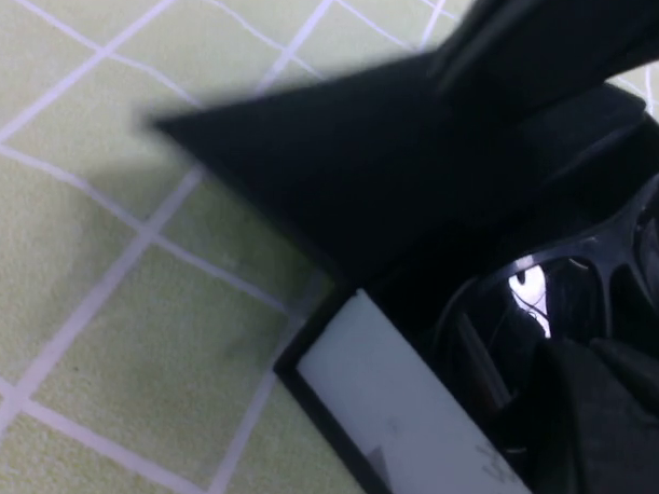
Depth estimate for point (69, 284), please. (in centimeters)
13.4 centimeters.
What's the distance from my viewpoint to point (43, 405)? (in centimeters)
11.9 centimeters.
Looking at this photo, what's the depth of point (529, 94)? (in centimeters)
15.5 centimeters.
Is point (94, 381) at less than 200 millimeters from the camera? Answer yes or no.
Yes.
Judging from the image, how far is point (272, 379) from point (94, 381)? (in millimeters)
37 millimeters.
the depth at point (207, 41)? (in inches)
7.9 inches.
